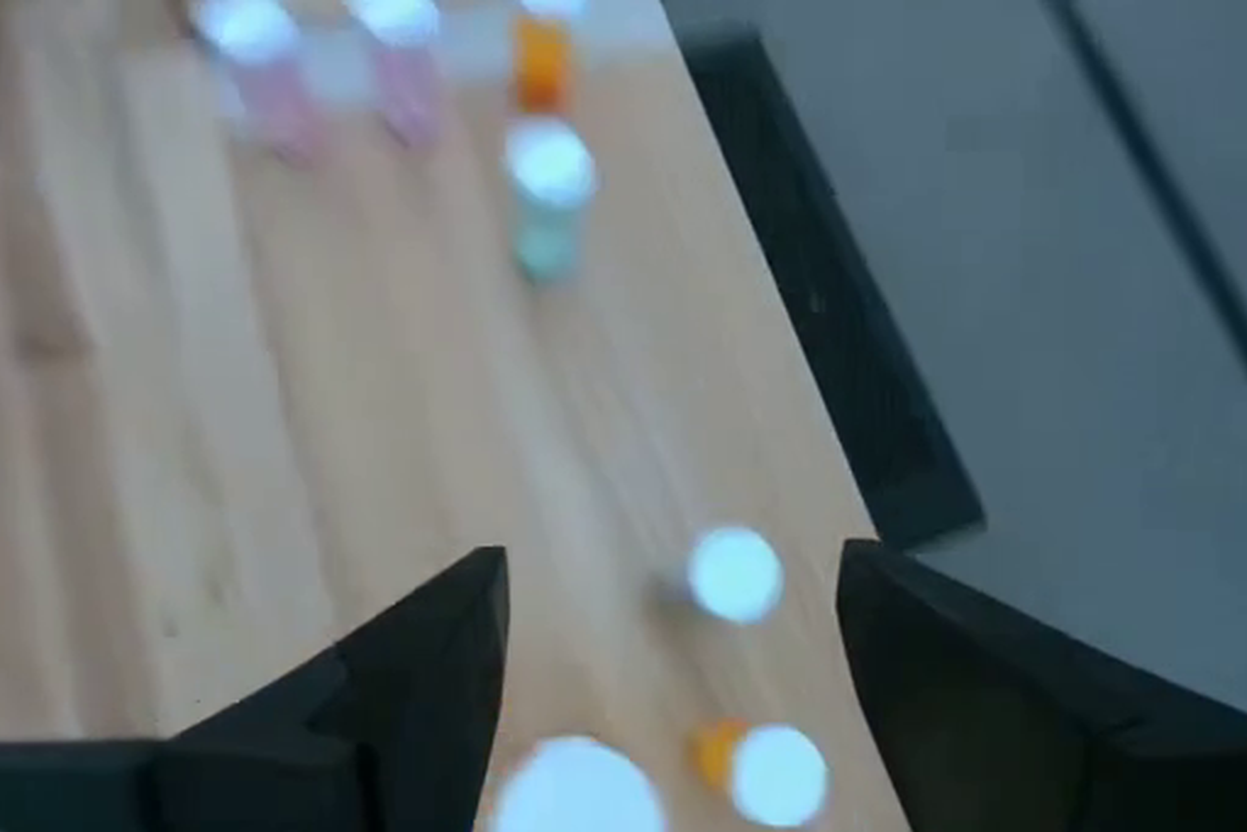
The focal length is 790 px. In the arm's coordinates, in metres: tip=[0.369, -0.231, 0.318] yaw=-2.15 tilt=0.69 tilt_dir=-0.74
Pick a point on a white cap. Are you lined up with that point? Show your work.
White cap: pixel (577, 816)
Where the gripper would land, going straight down: (566, 654)
Error right in the picture ≈ -0.002 m
Error up in the picture ≈ -0.045 m
Picture right, in the arm's axes = (cos(yaw), sin(yaw)) = (cos(-2.15), sin(-2.15)) = (-0.547, -0.837)
Picture up, in the arm's axes = (-sin(yaw), cos(yaw)) = (0.837, -0.547)
Move = error right · picture right + error up · picture up = -0.002 · (-0.547, -0.837) + (-0.045) · (0.837, -0.547) = (-0.037, 0.026) m
New position = tip + move = (0.369, -0.231) + (-0.037, 0.026) = (0.332, -0.205) m
Length of the move = √((-0.037)² + 0.026²) = 0.045 m
Lined up (within 0.02 m)? 0.045 ≥ 0.02, so no
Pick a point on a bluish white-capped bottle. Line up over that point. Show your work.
Bluish white-capped bottle: pixel (550, 162)
Where the gripper would land, going straight down: (566, 654)
Error right in the picture ≈ -0.014 m
Error up in the picture ≈ 0.150 m
Picture right, in the arm's axes = (cos(yaw), sin(yaw)) = (cos(-2.15), sin(-2.15)) = (-0.547, -0.837)
Picture up, in the arm's axes = (-sin(yaw), cos(yaw)) = (0.837, -0.547)
Move = error right · picture right + error up · picture up = -0.014 · (-0.547, -0.837) + 0.150 · (0.837, -0.547) = (0.133, -0.070) m
New position = tip + move = (0.369, -0.231) + (0.133, -0.070) = (0.502, -0.301) m
Length of the move = √(0.133² + (-0.070)²) = 0.150 m
Lined up already (within 0.02 m)? 0.150 ≥ 0.02, so no
